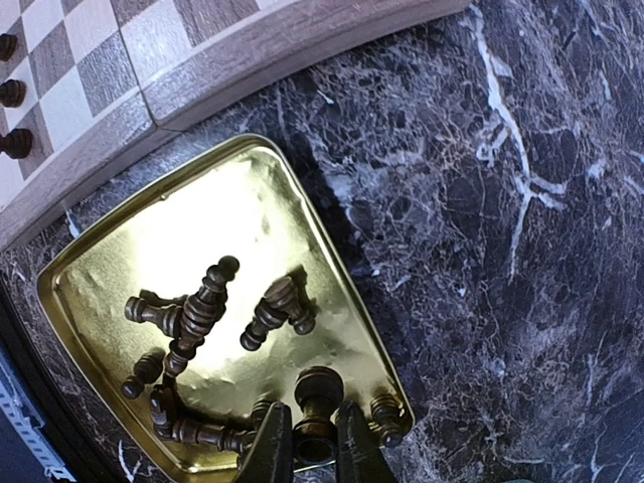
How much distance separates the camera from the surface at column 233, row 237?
15.7 centimeters
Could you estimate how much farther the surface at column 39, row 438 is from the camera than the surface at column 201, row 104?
9.2 centimeters
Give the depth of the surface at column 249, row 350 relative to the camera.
16.0 centimeters
